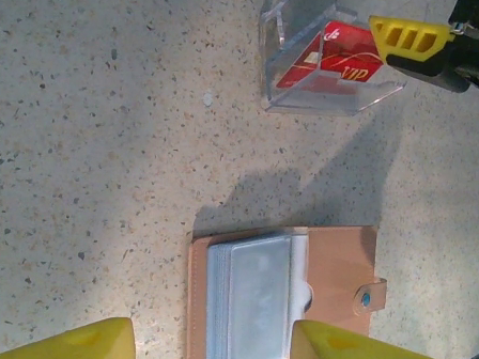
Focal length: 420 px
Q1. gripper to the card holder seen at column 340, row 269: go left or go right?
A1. right

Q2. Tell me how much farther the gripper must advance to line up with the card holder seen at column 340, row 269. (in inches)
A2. around 7.3in

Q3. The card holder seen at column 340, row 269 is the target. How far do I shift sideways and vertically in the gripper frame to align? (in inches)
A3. right: 3.8in / down: 4.9in

